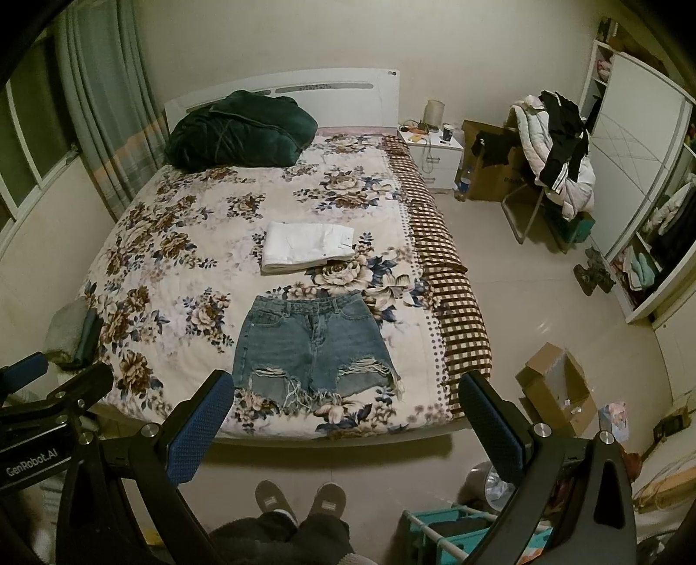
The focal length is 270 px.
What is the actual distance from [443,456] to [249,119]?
2.119m

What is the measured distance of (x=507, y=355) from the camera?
1.299m

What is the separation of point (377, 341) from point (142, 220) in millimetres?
1401

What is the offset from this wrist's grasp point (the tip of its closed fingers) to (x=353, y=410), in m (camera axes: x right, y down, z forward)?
(0.018, 0.289, 0.577)

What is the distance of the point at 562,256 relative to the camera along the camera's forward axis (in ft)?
5.736

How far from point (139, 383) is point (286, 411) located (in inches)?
22.21

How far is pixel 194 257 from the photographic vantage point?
39.06 inches

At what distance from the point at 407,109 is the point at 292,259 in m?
1.760

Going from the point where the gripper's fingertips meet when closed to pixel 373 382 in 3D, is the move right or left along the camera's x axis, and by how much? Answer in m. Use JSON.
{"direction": "right", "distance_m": 0.075}

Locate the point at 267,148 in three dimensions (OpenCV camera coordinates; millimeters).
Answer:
(-459, -856, 1353)

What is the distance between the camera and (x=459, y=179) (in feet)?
6.544

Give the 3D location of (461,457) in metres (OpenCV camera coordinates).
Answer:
(0.532, 0.755, 0.991)

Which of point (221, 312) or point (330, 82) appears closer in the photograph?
point (221, 312)

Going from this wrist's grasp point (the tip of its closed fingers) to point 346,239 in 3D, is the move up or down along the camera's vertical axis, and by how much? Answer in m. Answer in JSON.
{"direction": "up", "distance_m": 0.245}

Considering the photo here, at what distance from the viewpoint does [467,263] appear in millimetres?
1684

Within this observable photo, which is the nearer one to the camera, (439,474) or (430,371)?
(430,371)

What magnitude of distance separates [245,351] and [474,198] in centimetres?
217.5

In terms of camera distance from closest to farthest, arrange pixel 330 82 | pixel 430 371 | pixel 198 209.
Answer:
1. pixel 430 371
2. pixel 198 209
3. pixel 330 82

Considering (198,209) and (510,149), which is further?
(510,149)

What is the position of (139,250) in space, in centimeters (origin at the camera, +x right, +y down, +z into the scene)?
(-101.2, -21.5, 101.6)

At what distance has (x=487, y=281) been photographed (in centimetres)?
159.7

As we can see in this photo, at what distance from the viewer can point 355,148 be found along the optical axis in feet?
5.059

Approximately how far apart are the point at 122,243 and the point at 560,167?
2663 mm

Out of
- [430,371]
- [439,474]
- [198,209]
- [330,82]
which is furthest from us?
[330,82]

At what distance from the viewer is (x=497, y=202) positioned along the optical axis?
2088mm

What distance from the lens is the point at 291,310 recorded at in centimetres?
84.9

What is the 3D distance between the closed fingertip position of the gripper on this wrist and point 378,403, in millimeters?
651
